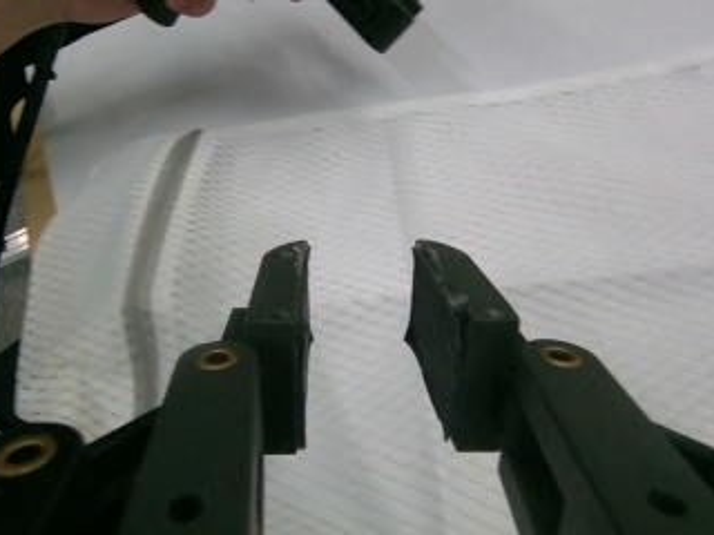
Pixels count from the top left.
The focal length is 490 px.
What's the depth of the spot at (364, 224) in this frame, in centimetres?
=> Around 25.4 cm.
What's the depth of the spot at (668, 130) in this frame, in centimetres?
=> Around 26.1 cm.
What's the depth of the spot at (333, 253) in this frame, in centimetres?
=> Around 24.6 cm.
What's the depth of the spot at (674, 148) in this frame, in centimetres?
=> Around 25.3 cm.
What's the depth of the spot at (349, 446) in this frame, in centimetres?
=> Around 19.1 cm.
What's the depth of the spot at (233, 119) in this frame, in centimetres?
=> Around 32.1 cm.
